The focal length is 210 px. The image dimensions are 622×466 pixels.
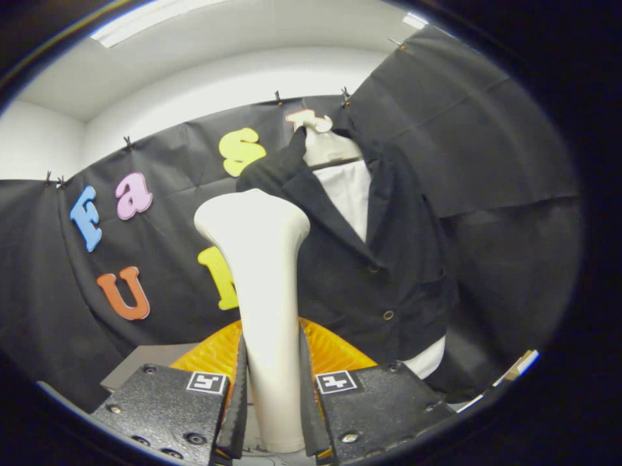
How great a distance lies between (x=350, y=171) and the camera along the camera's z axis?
16.31 inches

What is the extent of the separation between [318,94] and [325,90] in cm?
6.5

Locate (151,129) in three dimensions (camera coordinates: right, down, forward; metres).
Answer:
(-0.766, -0.625, 0.686)

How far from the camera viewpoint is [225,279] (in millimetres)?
771

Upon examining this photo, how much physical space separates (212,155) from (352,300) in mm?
843

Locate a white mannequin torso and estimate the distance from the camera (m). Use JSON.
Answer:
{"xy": [338, 167], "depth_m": 0.410}

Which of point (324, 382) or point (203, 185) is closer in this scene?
point (324, 382)

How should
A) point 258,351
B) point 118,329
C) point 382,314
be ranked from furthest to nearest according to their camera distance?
point 118,329
point 382,314
point 258,351

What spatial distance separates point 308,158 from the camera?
0.405 meters

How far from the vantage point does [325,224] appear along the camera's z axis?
1.165ft

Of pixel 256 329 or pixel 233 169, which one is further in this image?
pixel 233 169

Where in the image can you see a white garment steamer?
[264,285]

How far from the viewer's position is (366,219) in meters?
0.403

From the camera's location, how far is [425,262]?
41.5 centimetres

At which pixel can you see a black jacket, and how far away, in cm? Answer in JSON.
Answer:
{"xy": [374, 259], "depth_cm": 36.2}

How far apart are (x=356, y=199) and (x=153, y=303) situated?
3.101 ft

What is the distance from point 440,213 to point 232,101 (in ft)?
3.630

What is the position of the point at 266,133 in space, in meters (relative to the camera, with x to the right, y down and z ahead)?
(-0.186, -0.530, 0.847)

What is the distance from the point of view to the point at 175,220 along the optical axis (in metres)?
0.729

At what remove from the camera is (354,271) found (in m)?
0.365
